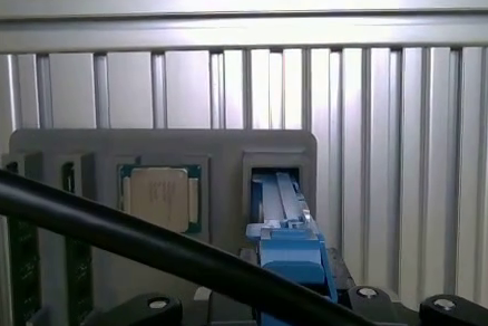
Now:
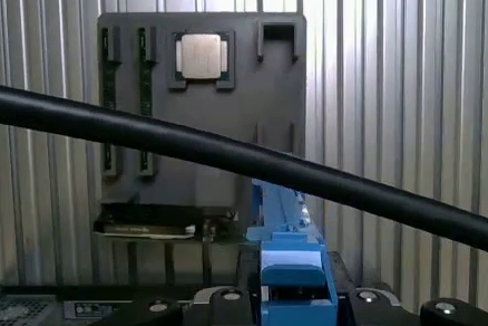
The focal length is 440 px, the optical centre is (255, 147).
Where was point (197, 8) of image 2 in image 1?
[156, 120]
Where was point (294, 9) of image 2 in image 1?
[297, 125]
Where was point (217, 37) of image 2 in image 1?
[184, 172]
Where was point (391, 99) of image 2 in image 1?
[437, 252]
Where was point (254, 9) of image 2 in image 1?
[239, 124]
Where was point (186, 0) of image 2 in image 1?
[139, 109]
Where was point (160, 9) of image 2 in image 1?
[102, 121]
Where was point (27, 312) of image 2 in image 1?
out of view
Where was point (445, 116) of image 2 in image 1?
out of view
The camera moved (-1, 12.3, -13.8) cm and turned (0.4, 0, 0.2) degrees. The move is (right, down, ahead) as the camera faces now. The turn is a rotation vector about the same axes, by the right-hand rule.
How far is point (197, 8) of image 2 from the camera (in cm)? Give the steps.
Match in image 1: (156, 120)
Lens distortion: small
With the camera's turn undone = (156, 120) rotated by (-0.4, 0, -0.2) degrees = (156, 123)
Disparity in y = 123 − 8 = 115 px
Pixels from centre = 123 − 147 = -24 px
Depth = (focal length × move down − pixels from centre × move ahead) / disparity = (440 × 12.3 − (-24) × (-13.8)) / 115 = (5412 − 331.2) / 115 = 5080.8 / 115 = 44.2 cm
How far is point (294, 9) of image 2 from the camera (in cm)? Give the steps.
Match in image 1: (297, 125)
Lens distortion: small
With the camera's turn undone = (297, 125) rotated by (-0.4, 0, -0.2) degrees = (297, 128)
Disparity in y = 128 − 9 = 119 px
Pixels from centre = 128 − 147 = -19 px
Depth = (focal length × move down − pixels from centre × move ahead) / disparity = (440 × 12.3 − (-19) × (-13.8)) / 119 = (5412 − 262.2) / 119 = 5149.8 / 119 = 43.3 cm
